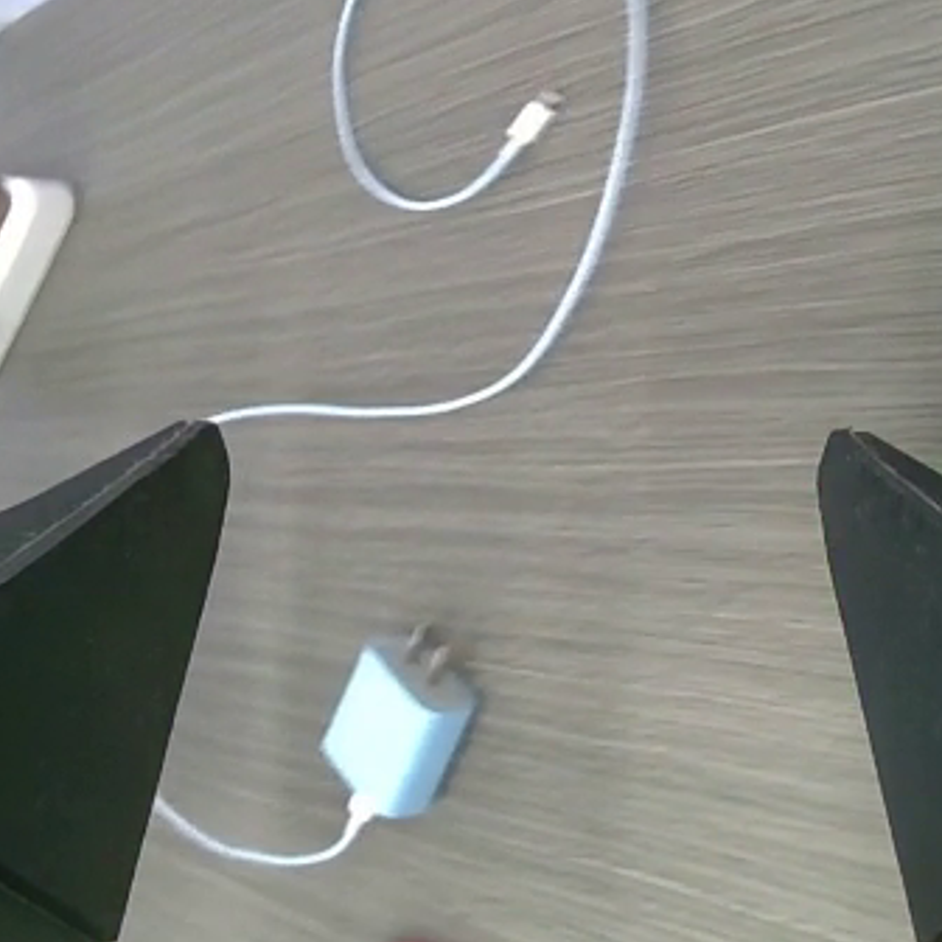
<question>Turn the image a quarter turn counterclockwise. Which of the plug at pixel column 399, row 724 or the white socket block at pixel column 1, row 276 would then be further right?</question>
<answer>The plug.</answer>
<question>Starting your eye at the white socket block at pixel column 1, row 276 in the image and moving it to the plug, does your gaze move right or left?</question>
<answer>Right.</answer>
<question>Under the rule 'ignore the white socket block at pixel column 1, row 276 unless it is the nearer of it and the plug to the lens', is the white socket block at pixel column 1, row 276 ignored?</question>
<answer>Yes.</answer>
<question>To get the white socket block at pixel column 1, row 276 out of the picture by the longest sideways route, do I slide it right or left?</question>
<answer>Right.</answer>
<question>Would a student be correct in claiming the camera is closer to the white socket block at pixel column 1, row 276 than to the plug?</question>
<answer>No.</answer>
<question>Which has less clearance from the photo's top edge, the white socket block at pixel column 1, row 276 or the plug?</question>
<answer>The white socket block.</answer>
